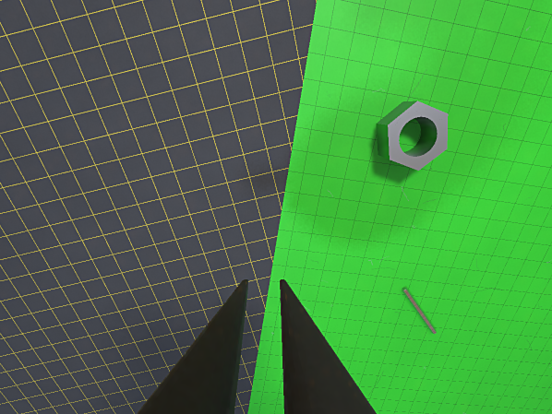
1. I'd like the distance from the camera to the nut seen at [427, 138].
16.3 centimeters
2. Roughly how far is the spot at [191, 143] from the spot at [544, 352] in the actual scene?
31.7 centimeters
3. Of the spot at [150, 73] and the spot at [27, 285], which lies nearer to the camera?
The spot at [150, 73]
